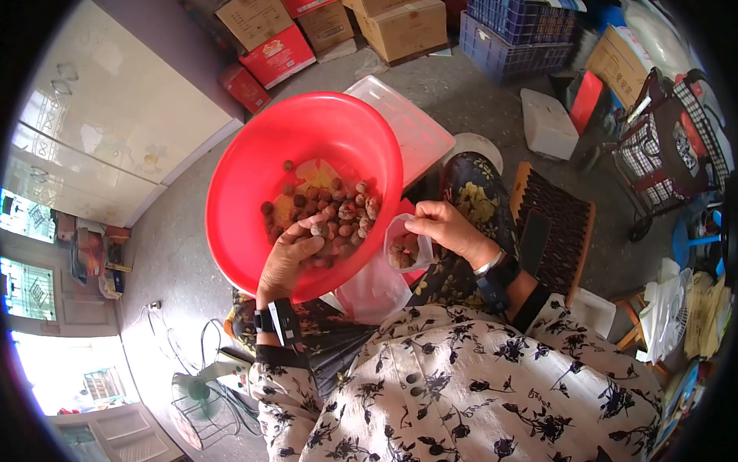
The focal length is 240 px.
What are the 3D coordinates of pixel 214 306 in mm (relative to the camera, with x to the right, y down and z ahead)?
(-818, 397, 1058)

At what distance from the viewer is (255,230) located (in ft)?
1.966

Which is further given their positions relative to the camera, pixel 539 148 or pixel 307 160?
pixel 539 148

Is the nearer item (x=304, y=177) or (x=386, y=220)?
(x=386, y=220)

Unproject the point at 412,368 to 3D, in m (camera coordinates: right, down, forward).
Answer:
(0.053, 0.169, 0.262)

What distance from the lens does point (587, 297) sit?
46.1 cm

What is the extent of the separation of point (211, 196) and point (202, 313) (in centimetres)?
93.1

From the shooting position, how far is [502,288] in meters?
0.327

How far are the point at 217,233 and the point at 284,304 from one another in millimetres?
333

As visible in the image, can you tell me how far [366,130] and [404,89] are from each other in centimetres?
70.1

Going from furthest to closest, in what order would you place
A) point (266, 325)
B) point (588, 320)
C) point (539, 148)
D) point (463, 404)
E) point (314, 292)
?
point (539, 148) > point (588, 320) > point (314, 292) > point (266, 325) > point (463, 404)

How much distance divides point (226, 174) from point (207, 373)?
0.902m

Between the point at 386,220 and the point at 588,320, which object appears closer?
the point at 386,220

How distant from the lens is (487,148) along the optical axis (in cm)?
75.8

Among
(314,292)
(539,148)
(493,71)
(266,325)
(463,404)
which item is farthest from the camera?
(493,71)

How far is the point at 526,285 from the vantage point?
0.320 m

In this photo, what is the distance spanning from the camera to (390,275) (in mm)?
541

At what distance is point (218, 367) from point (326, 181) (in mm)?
1038

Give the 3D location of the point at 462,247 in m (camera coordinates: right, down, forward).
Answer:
(0.146, 0.025, 0.361)

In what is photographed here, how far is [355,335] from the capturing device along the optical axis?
0.464 meters

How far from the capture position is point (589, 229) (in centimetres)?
46.8

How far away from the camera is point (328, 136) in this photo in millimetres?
609

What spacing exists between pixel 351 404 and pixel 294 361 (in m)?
0.130
